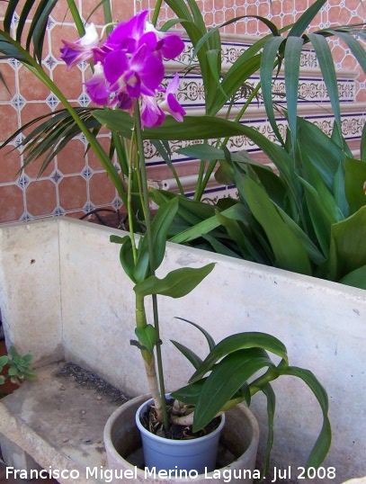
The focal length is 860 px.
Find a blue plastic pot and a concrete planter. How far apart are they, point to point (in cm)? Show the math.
Blue plastic pot: pixel (179, 450), depth ≈ 125.5 cm
Concrete planter: pixel (131, 443), depth ≈ 138.0 cm
Offset in the image plane ≈ 8.0 cm
Depth offset = 138.0 − 125.5 = 12.5 cm
Distance = √(offset in the image plane² + depth offset²) = √(8.0² + 12.5²) = 14.8 cm
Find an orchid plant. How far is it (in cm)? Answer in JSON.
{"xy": [147, 107], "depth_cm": 113.4}
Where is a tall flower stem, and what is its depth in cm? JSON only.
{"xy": [150, 252], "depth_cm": 119.4}
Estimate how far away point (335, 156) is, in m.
1.687
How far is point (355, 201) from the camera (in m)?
1.501
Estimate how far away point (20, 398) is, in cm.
169.2
